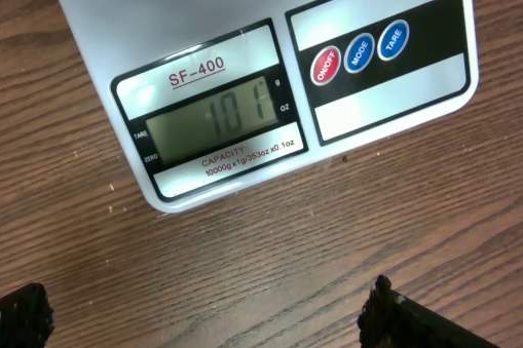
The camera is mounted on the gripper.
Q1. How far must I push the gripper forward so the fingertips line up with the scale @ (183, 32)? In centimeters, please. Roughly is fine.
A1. approximately 7 cm

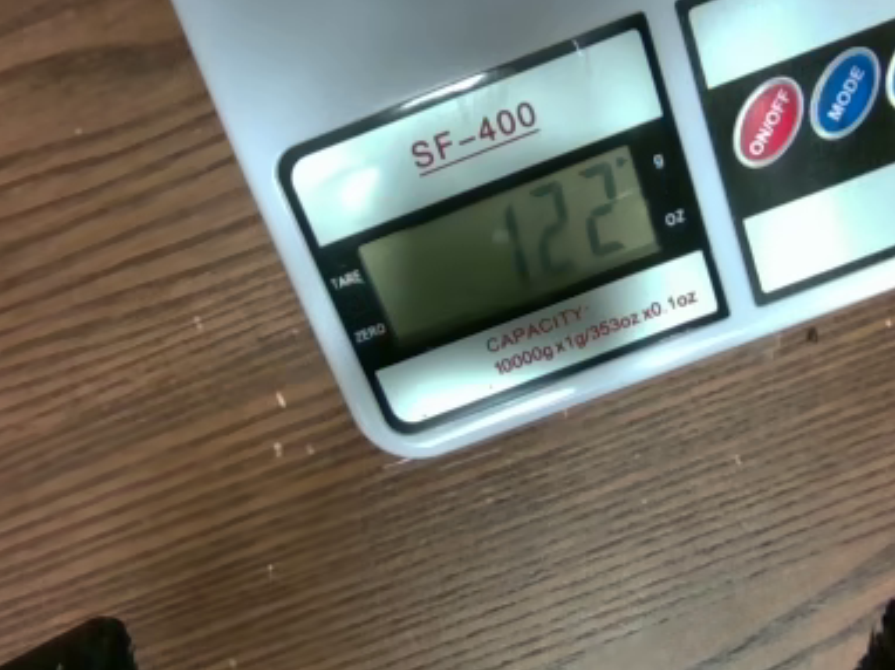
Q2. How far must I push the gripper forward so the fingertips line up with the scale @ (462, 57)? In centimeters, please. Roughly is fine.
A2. approximately 7 cm

